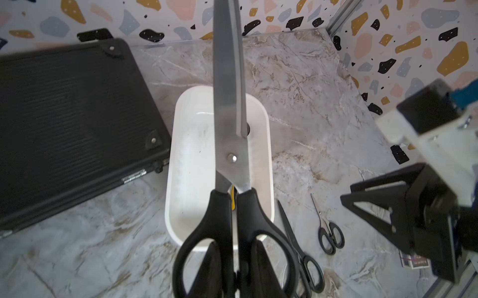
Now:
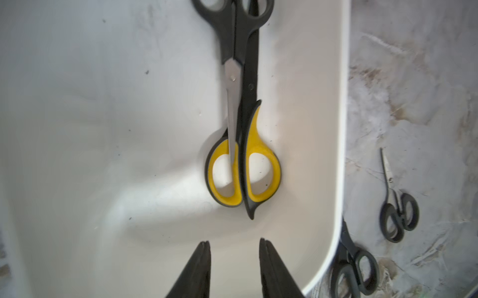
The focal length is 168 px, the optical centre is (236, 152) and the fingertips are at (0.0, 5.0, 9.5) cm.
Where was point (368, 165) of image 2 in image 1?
[304, 202]
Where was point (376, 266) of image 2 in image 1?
[320, 271]
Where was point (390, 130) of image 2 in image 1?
[314, 184]
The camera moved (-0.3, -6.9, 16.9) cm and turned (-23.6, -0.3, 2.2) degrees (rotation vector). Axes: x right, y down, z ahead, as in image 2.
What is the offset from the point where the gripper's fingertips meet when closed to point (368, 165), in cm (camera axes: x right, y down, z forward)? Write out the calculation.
Match in image 1: (304, 202)
Lens distortion: small
With the camera's turn undone = (304, 202) rotated by (23.6, 0.3, -2.2) degrees = (303, 129)
Shift in x = 303 − 368 = -65 px
Pixels from centre = 303 − 236 = 67 px
Depth = (focal length × move right − pixels from centre × move ahead) ÷ shift = (168 × (-0.3) − 67 × 16.9) ÷ (-65) = (-50.4 − 1132.3) ÷ (-65) = -1182.7 ÷ (-65) = 18.2 cm
Right of the camera ≈ 14.3 cm
Down from the camera ≈ 1.2 cm
Offset = (right, down, depth) − fingertips = (14.3, 1.2, 18.2) − (0.0, 5.0, 9.5) = (14.3, -3.8, 8.7) cm
Between the fingers? no
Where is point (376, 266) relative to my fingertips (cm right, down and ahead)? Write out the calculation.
Match in image 1: (320, 271)
Lens distortion: small
With the camera's turn undone = (320, 271) rotated by (23.6, 0.3, -2.2) degrees = (310, 184)
Shift in y = 184 − 266 = -82 px
Pixels from centre = 184 − 152 = 32 px
Depth = (focal length × move down − pixels from centre × move ahead) ÷ shift = (168 × (-6.9) − 32 × 16.9) ÷ (-82) = (-1159.2 − 540.8) ÷ (-82) = -1700 ÷ (-82) = 20.7 cm
Right of the camera ≈ 17.4 cm
Down from the camera ≈ 13.2 cm
Offset = (right, down, depth) − fingertips = (17.4, 13.2, 20.7) − (0.0, 5.0, 9.5) = (17.4, 8.2, 11.2) cm
Between the fingers? no
